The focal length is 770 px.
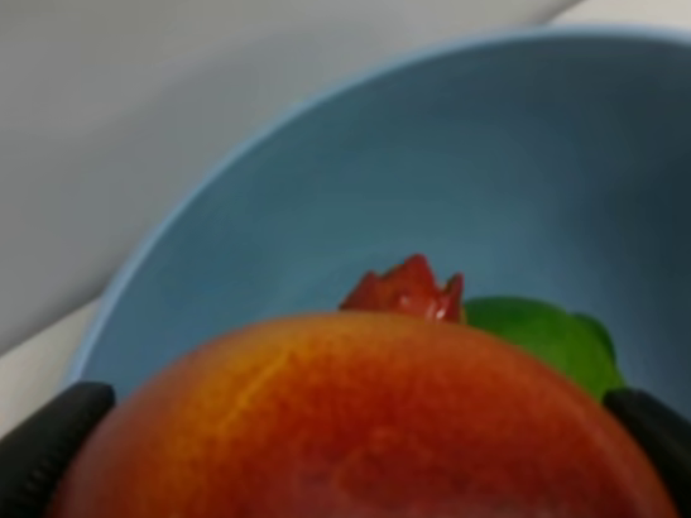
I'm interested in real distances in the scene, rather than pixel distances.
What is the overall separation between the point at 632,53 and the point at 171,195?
153mm

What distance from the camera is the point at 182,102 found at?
0.236m

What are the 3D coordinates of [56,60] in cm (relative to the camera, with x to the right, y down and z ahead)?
(-7.6, -5.2, 19.9)

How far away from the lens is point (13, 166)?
220 millimetres

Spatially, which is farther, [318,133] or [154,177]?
[154,177]

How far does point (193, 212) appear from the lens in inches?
6.95

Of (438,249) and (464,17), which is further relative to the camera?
(464,17)

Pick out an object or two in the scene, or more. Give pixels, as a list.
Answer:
- apple [361,446]

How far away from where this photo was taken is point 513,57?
0.628ft

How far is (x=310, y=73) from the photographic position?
10.17 inches

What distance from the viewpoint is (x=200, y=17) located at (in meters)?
0.215

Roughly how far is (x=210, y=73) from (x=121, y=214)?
60 mm

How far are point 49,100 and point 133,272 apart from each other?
2.87 inches

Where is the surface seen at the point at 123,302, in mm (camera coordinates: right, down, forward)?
(-48, 9, 164)

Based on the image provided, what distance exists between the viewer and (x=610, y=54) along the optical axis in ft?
0.620

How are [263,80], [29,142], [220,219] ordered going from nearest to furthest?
[220,219]
[29,142]
[263,80]

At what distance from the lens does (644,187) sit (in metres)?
0.218

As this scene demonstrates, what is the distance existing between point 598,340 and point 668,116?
0.062 meters
